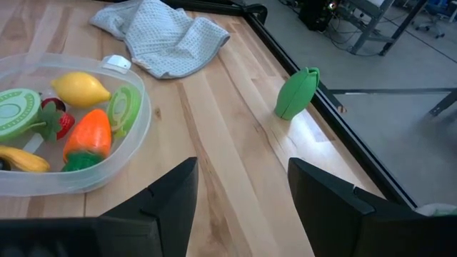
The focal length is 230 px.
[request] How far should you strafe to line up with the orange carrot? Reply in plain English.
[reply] The side-to-side move that centers the gripper on the orange carrot is 14 centimeters left.
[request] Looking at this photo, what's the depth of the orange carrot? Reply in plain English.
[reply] In camera coordinates, the orange carrot has a depth of 22 centimeters.
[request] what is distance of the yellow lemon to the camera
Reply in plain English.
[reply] Relative to the camera, the yellow lemon sits at a depth of 27 centimeters.
